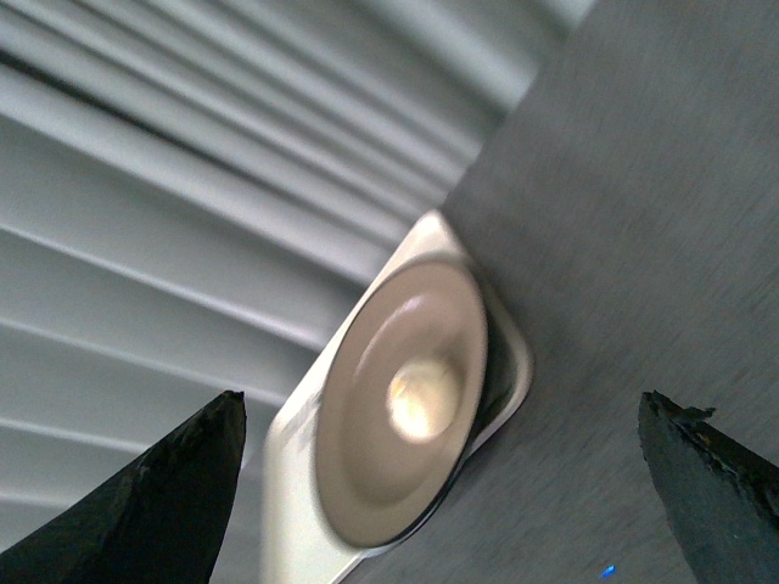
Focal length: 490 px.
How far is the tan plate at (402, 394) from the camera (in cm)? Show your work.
True span ≈ 21.7 cm
Opposite edges: (370, 547), (429, 259)
Span in pixels = √((429 − 370)² + (547 − 259)²) = 294 px
Depth = focal length × true span / span in pixels = 490 × 21.7 / 294 = 36.2 cm
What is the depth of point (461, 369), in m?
0.336
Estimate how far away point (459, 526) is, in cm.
32.8
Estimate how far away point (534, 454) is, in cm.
30.0
